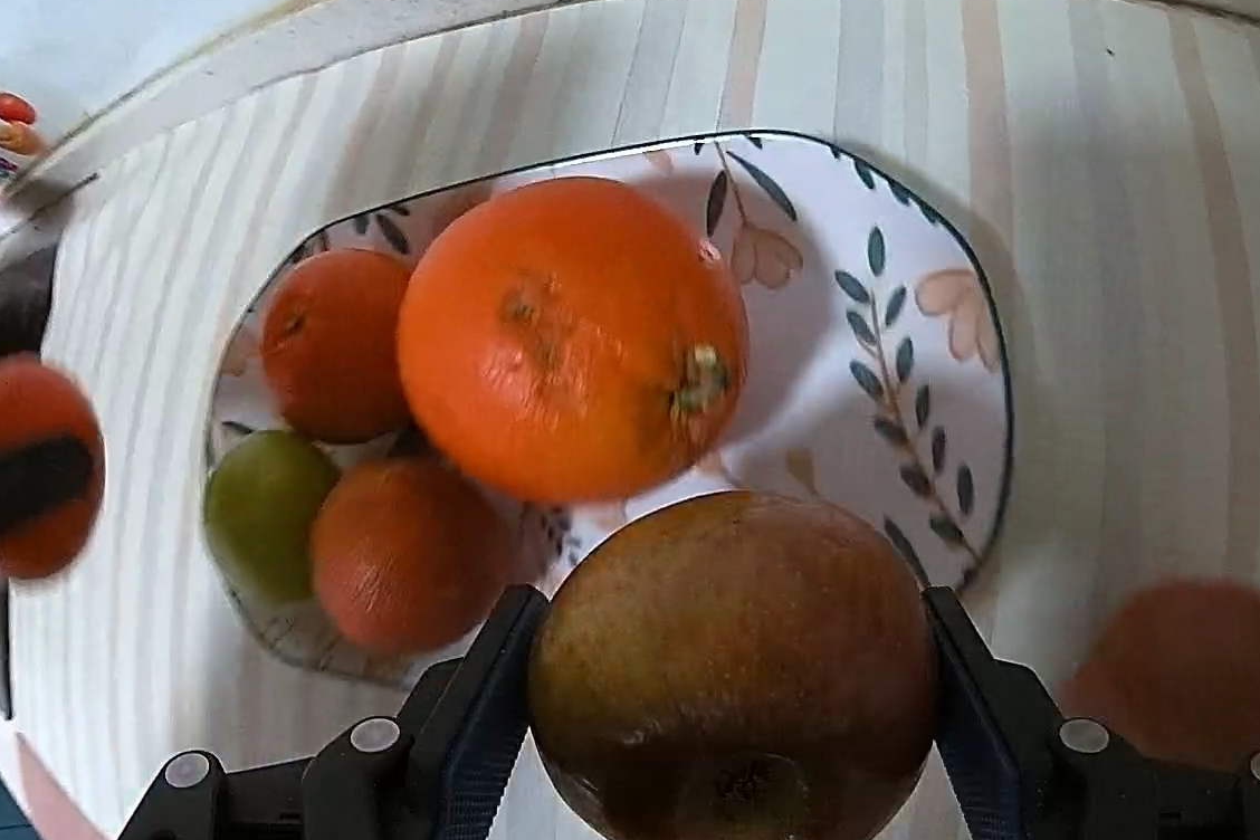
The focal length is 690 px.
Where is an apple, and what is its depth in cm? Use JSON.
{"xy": [734, 673], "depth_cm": 7.4}
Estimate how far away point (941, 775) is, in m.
0.165
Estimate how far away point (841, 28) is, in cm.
21.8
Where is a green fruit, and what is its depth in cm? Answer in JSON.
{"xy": [269, 486], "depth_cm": 16.5}
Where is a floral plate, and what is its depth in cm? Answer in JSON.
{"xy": [877, 394], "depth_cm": 18.0}
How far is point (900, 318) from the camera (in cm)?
17.8
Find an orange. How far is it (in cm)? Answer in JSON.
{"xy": [573, 340], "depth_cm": 12.5}
